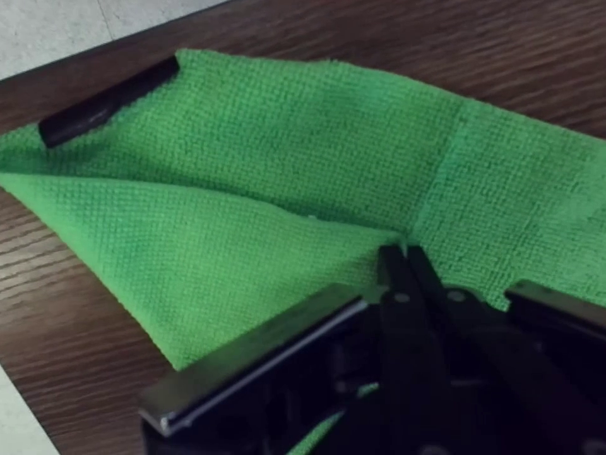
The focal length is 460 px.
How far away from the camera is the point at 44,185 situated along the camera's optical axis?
0.496ft

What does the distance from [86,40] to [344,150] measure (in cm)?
83.8

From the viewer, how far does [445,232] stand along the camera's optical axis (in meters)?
0.162

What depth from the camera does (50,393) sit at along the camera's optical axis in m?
0.206

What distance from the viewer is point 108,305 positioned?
0.190 meters

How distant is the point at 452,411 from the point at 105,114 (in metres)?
0.139

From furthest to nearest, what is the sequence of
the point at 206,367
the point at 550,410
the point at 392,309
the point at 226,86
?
the point at 226,86
the point at 392,309
the point at 206,367
the point at 550,410

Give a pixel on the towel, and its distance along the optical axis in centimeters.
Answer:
(317, 126), 15.7 centimeters

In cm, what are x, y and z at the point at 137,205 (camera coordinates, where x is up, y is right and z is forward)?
(0.8, -5.5, 15.9)

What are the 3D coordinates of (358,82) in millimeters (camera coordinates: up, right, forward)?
(48, 18, 151)

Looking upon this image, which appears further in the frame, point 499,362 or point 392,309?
point 392,309

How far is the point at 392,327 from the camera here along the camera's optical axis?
0.106 metres

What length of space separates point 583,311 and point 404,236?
2.49 inches

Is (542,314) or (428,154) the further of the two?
(428,154)

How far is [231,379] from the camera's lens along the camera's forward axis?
9.4 cm

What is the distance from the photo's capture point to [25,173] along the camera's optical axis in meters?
0.154

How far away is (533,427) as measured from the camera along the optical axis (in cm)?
7.6

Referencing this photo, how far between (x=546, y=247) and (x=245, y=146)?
0.111m
